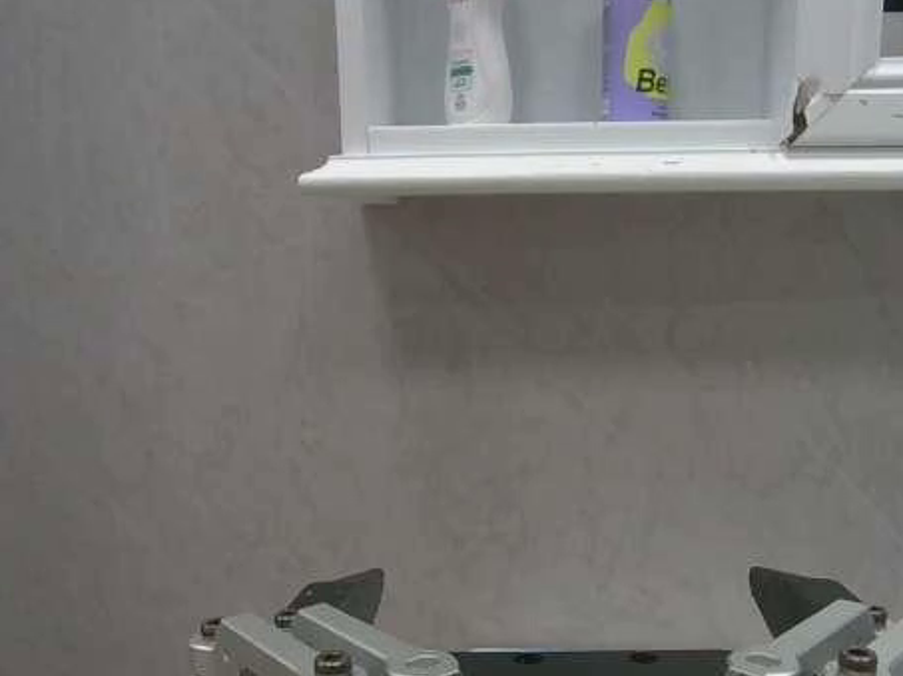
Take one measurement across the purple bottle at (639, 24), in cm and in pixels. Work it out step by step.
True size ≈ 4.2 cm
Edges: (604, 24), (670, 25)
Apparent size = √((670 − 604)² + (25 − 24)²) = 66 px
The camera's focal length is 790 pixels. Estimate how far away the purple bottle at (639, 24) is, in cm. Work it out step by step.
Distance from the camera = focal length × true size ÷ apparent size = 790 × 4.2 ÷ 66 = 50.3 cm
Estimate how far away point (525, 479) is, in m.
0.640
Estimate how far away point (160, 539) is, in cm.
68.2
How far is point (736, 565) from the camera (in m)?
0.635
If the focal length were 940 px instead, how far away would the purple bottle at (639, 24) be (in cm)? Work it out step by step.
Distance from the camera = focal length × true size ÷ apparent size = 940 × 4.2 ÷ 66 = 59.8 cm
